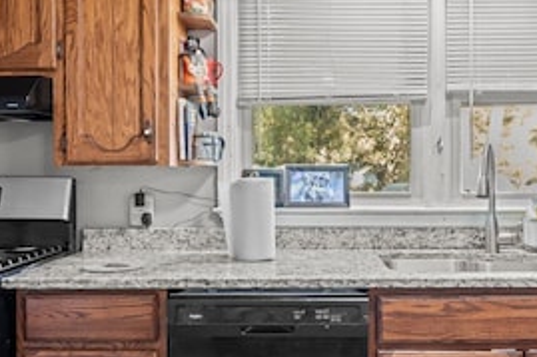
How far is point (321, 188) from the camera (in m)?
3.211
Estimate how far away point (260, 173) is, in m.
3.174
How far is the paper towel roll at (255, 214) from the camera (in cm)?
283.6
